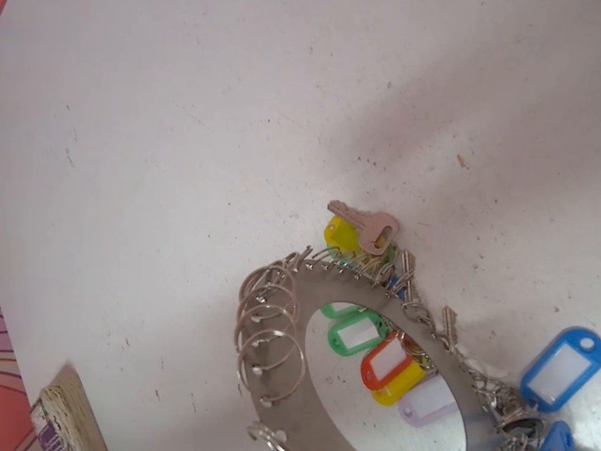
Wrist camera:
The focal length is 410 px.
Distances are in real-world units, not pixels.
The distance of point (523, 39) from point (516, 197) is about 74 millimeters.
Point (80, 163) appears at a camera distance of 480 millimeters.
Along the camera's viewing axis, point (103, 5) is 433 millimeters out.
